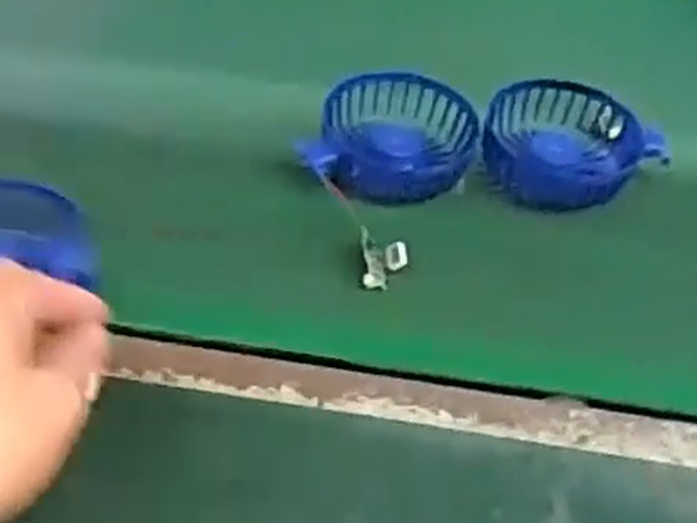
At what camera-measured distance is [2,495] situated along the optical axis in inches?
11.89

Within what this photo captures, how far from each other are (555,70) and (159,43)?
540 millimetres

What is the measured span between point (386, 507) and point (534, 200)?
0.230m

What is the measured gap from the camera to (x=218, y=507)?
0.401m

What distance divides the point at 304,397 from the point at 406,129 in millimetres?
195

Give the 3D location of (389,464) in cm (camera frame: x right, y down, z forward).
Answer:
(1.7, 8.8, 43.9)

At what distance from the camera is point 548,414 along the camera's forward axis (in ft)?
1.585

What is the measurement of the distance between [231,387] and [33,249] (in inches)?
4.50

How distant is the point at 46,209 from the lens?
0.481 meters

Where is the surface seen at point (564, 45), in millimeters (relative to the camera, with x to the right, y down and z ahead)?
(227, -230, 1122)

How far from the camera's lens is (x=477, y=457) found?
451 millimetres

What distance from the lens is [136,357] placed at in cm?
46.4

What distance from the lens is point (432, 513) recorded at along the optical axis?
0.425 metres

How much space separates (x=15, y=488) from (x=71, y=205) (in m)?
0.210

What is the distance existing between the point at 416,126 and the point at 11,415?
34.2 cm

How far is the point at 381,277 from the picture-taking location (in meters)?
0.525

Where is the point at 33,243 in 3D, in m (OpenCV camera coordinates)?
(-0.150, -0.009, 0.465)

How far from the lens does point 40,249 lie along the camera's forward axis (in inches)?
18.30
